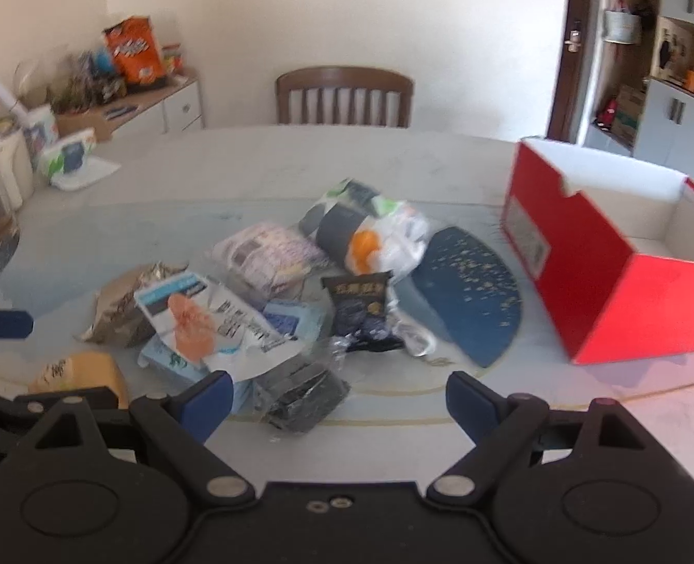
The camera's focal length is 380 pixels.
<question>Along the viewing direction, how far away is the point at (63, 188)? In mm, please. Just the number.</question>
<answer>511</answer>
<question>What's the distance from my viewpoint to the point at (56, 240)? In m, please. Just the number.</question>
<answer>0.390</answer>
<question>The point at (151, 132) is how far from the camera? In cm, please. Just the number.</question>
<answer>89.2</answer>
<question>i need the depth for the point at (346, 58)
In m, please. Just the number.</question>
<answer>1.148</answer>
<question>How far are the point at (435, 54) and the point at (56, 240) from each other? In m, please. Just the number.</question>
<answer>1.239</answer>
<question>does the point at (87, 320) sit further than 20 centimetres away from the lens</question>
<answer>Yes</answer>
